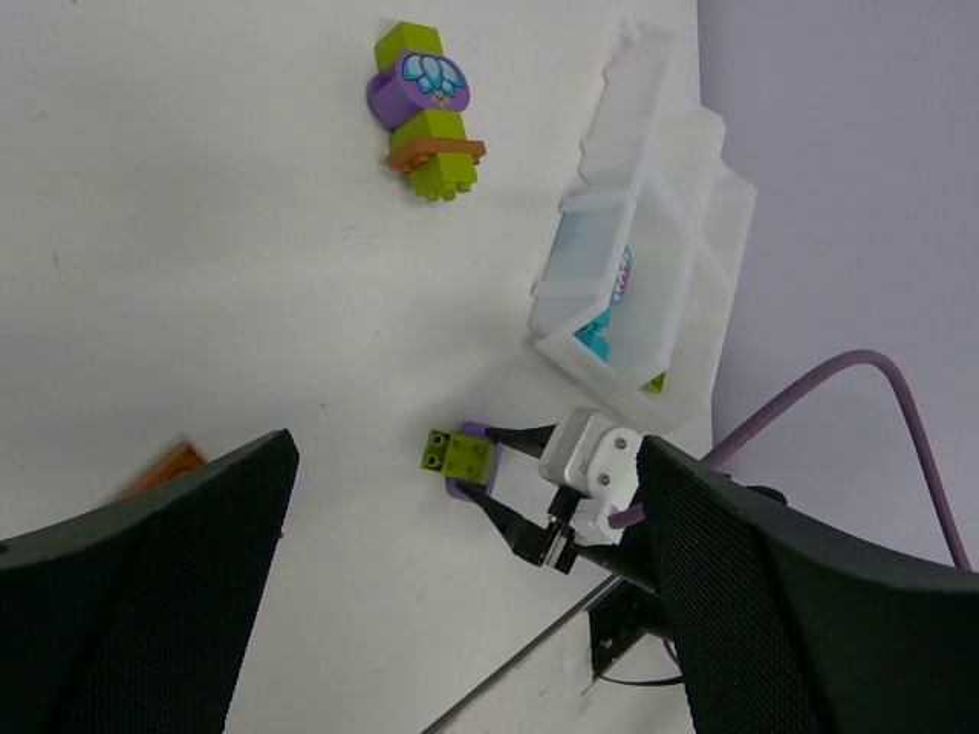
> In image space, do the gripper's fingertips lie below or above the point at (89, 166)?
below
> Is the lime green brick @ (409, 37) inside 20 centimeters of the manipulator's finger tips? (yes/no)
no
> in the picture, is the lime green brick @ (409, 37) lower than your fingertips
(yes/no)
no
